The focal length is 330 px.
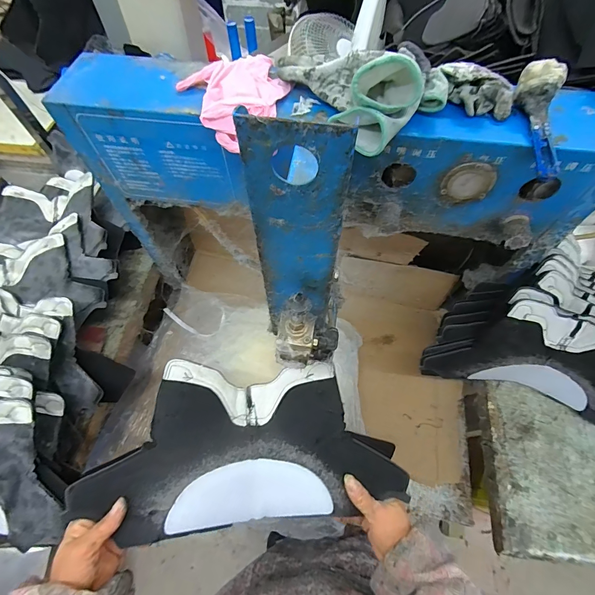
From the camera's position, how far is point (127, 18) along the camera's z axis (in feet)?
2.674

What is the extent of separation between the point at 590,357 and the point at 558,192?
0.289m

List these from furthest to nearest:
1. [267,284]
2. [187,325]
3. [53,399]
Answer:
[187,325] > [53,399] > [267,284]

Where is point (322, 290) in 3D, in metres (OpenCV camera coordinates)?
(0.022, -0.006, 0.281)

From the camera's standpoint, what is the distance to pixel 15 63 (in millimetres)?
988

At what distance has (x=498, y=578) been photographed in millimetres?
991

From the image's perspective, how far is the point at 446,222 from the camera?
44.9 centimetres

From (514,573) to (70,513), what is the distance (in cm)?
125.9

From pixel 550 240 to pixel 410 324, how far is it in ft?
1.083

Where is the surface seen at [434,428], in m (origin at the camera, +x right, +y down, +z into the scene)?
(0.265, 0.253, 0.632)

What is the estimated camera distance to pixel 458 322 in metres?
0.527

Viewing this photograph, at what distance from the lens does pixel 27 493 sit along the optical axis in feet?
1.470

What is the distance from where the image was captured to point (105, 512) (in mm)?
347

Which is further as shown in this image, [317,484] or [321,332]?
[317,484]

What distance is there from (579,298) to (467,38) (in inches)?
16.43

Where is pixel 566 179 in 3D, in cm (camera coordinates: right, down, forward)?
(30.4, -13.4, 36.8)

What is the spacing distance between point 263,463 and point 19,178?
935mm

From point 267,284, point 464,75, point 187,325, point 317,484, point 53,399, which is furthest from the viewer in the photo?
point 187,325

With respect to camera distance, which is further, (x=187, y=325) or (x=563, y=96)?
(x=187, y=325)

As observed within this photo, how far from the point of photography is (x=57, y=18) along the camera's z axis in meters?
0.795

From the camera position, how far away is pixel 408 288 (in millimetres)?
706

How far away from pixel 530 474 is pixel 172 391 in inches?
22.86

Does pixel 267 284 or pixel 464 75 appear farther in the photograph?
pixel 464 75
